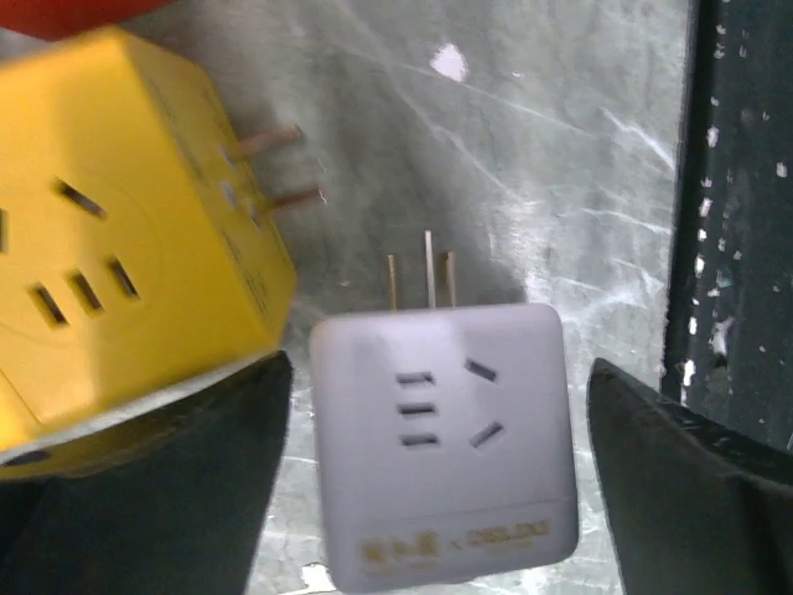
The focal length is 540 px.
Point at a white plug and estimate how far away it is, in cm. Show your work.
Position in the image: (444, 444)
Edges: (317, 456), (569, 439)
Size in pixels = √((569 − 317)² + (456 − 439)²) = 253 px
Physical size ≈ 5.6 cm
Distance from the camera = focal length × physical size ÷ size in pixels = 540 × 5.6 ÷ 253 = 12.0 cm
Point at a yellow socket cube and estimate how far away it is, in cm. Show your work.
Position in the image: (87, 298)
Edges: (8, 63), (133, 398)
Size in pixels = √((133 − 8)² + (398 − 63)²) = 358 px
Physical size ≈ 5.7 cm
Distance from the camera = focal length × physical size ÷ size in pixels = 540 × 5.7 ÷ 358 = 8.6 cm
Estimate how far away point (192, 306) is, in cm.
9.5
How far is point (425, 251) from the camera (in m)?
0.16
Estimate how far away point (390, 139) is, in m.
0.15
